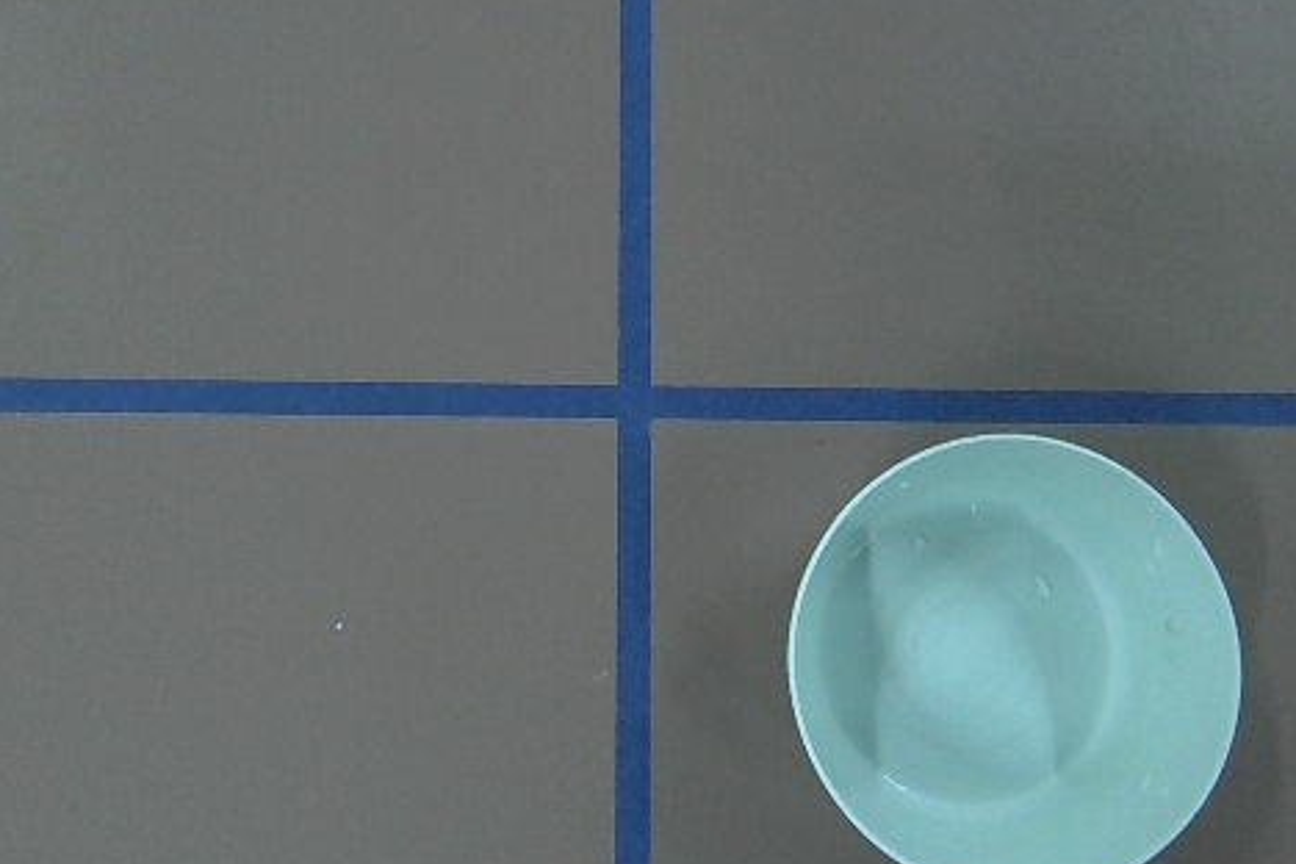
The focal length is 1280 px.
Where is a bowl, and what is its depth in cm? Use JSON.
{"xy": [1017, 660], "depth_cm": 38.2}
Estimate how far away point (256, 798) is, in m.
0.37
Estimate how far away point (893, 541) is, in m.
0.38
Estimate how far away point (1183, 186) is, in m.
0.40
